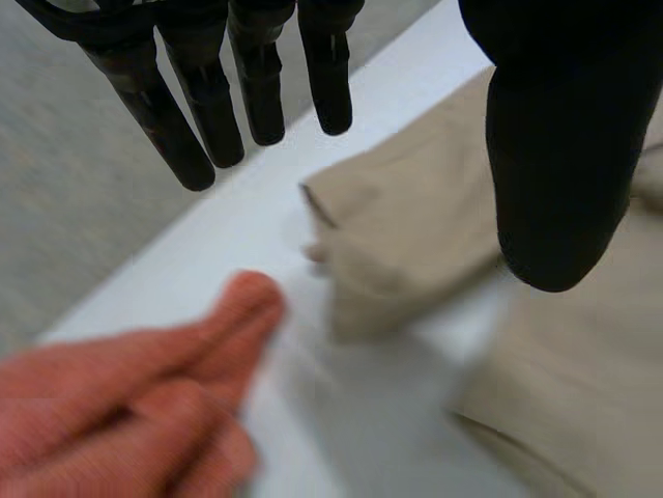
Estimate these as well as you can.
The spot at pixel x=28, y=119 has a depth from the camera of 0.51 m.
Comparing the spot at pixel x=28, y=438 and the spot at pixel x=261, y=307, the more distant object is the spot at pixel x=261, y=307.
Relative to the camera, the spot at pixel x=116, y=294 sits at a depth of 0.57 m.
